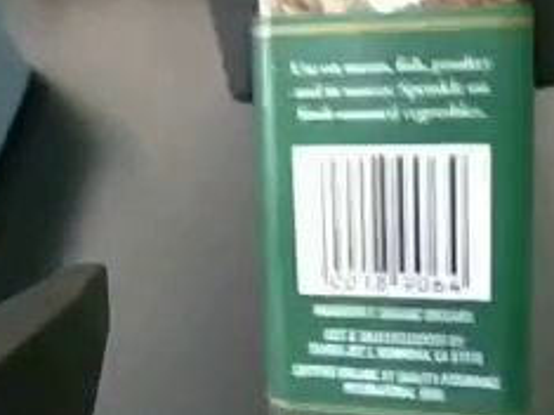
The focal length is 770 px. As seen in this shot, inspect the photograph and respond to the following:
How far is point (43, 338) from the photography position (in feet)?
0.276

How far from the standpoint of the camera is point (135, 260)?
0.438 meters

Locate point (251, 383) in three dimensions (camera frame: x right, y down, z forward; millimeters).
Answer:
(-13, 84, 371)

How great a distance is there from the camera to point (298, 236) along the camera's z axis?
12.2cm

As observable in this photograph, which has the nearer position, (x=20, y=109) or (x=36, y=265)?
(x=36, y=265)

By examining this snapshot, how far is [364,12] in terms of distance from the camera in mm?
114

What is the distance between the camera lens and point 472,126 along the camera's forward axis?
113 millimetres

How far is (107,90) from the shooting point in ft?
1.726

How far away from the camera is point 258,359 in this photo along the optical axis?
0.377 meters

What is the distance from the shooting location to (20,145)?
0.530 metres

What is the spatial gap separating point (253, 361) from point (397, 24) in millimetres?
284

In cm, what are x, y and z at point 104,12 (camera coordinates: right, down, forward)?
(-13.2, -14.9, 57.7)

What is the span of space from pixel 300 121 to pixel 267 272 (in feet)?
0.085

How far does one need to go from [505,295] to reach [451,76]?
3.4 cm

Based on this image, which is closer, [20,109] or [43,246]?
[43,246]

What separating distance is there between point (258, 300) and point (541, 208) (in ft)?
0.480

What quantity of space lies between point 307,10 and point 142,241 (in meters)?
0.341

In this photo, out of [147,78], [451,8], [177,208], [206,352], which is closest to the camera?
[451,8]

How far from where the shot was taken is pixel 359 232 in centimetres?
11.9

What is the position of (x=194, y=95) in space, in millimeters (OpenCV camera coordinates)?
(-53, -73, 491)

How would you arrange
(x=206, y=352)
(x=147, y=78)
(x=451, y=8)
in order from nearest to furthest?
(x=451, y=8) < (x=206, y=352) < (x=147, y=78)

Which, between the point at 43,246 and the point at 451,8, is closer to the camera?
the point at 451,8

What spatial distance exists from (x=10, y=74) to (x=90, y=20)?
0.273 ft
